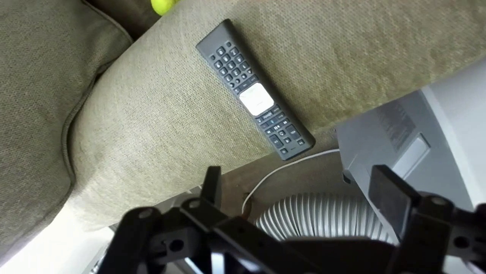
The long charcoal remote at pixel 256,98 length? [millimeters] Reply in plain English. At its longest, the long charcoal remote at pixel 256,98 measures roughly 182 mm.
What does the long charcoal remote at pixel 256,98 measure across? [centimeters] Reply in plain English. The physical width of the long charcoal remote at pixel 256,98 comes out to 4 cm.
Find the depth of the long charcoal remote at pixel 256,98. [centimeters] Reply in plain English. The distance between the lens and the long charcoal remote at pixel 256,98 is 34 cm.
